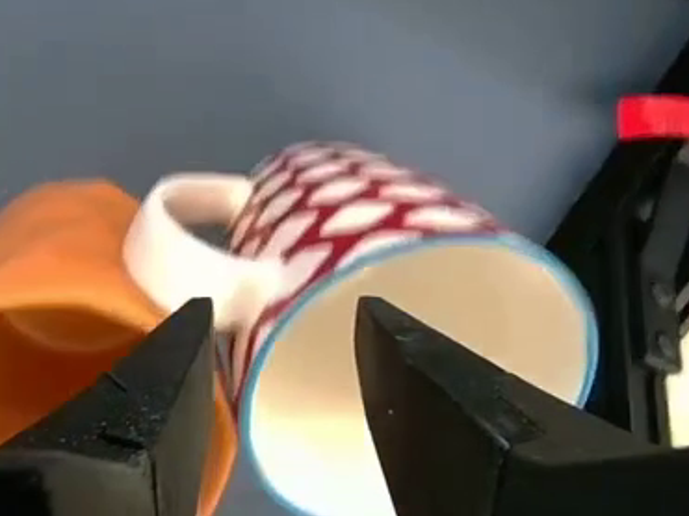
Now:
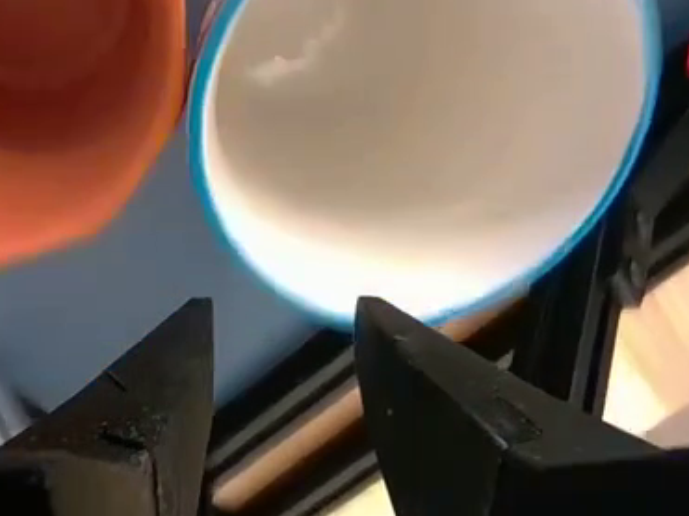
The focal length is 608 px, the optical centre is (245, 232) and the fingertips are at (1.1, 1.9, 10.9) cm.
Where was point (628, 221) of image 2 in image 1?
[644, 295]
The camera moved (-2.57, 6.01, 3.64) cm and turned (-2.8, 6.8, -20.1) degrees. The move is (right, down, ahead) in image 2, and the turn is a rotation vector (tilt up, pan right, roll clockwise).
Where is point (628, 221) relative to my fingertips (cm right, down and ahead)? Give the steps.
Same point in image 1: (644, 295)
Lens distortion: small
With the camera's turn undone = (644, 295) rotated by (2.8, -6.8, 20.1) degrees = (510, 374)
Disparity in y = 374 - 221 = 153 px
Pixels from centre = 374 - 232 = 142 px
Depth = (focal length * move down - pixels from centre * move ahead) / disparity = (608 * 6.01 - 142 * 3.64) / 153 = (3654.08 - 516.88) / 153 = 3137.2 / 153 = 20.5 cm
Right of the camera: about 13.1 cm
Down from the camera: about -0.4 cm
Offset = (right, down, depth) - fingertips = (13.1, -0.4, 20.5) - (1.1, 1.9, 10.9) = (12.0, -2.3, 9.6) cm
Is that point where the fingertips would close? no
